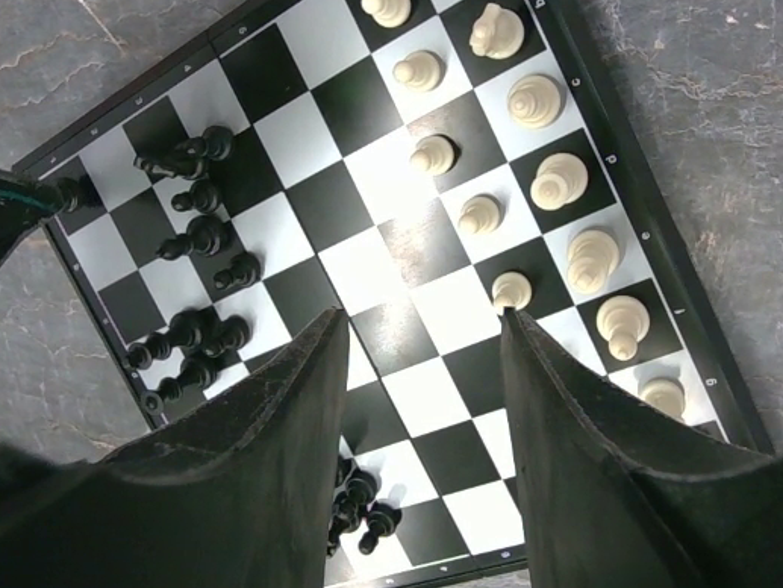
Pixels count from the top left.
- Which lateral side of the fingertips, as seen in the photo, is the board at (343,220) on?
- left
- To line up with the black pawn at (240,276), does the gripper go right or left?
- left
